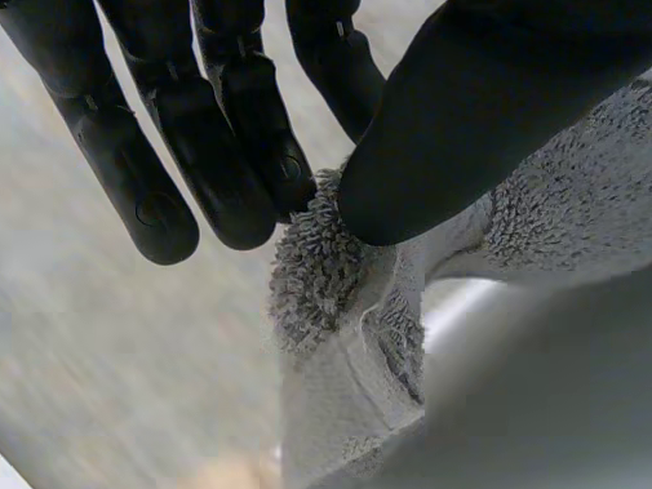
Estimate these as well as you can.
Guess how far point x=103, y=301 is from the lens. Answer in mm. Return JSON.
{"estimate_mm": 536}

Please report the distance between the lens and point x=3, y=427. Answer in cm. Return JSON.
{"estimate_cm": 51}

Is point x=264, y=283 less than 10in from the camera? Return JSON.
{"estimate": false}

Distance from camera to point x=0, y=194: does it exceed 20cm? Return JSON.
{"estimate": true}

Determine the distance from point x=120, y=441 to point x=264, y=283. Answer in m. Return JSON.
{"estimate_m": 0.23}

